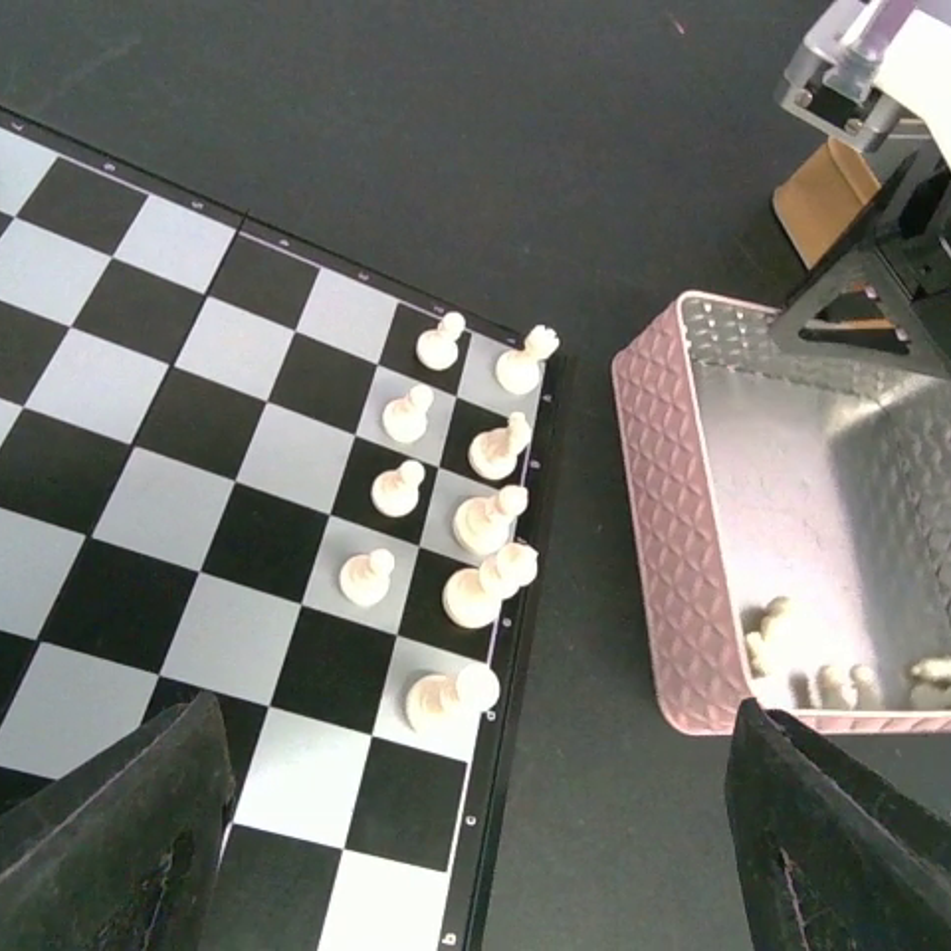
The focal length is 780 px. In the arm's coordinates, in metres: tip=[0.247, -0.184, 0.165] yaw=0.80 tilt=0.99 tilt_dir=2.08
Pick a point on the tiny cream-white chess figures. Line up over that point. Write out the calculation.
Tiny cream-white chess figures: pixel (488, 520)
Where the gripper would land: (276, 822)
Error right in the picture ≈ 0.055 m
Error up in the picture ≈ 0.094 m
Picture right, in the arm's axes = (cos(yaw), sin(yaw)) = (cos(0.80), sin(0.80)) = (0.697, 0.717)
Picture up, in the arm's axes = (-sin(yaw), cos(yaw)) = (-0.717, 0.697)
Move = error right * picture right + error up * picture up = 0.055 * (0.697, 0.717) + 0.094 * (-0.717, 0.697) = (-0.029, 0.105) m
Goal = tip + move = (0.247, -0.184) + (-0.029, 0.105) = (0.218, -0.079) m
Distance to move = sqrt((-0.029)^2 + 0.105^2) = 0.109 m
Lined up before the move (within 0.02 m)? 0.109 >= 0.02, so no
